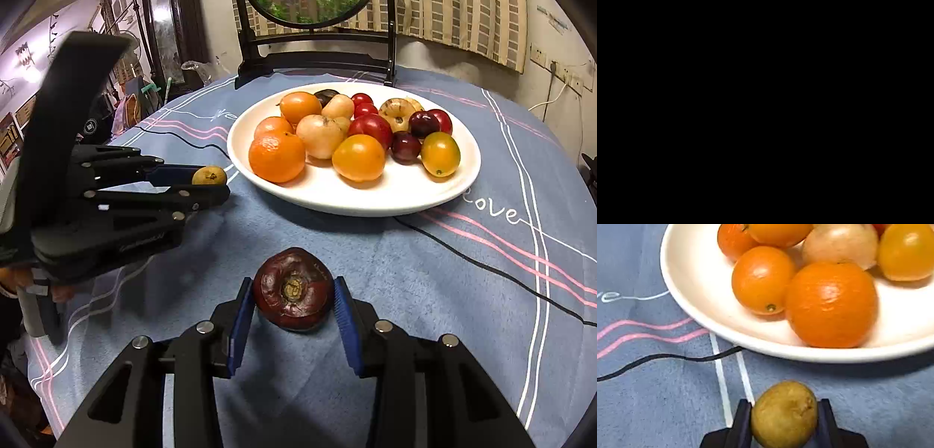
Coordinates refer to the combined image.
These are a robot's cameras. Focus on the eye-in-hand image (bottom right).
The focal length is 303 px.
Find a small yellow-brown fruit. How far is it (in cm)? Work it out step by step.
Pixel: (783, 417)
Opposite edges: (751, 417), (817, 417)
Span in the image = 817 - 751 = 66 px
True span ~ 2.5 cm
Distance = focal length * true span / span in the image = 303 * 2.5 / 66 = 11.5 cm
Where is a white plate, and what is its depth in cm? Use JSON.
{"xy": [689, 284], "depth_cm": 18.2}
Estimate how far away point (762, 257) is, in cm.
15.9
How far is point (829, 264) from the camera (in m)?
0.139
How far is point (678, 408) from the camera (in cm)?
15.4
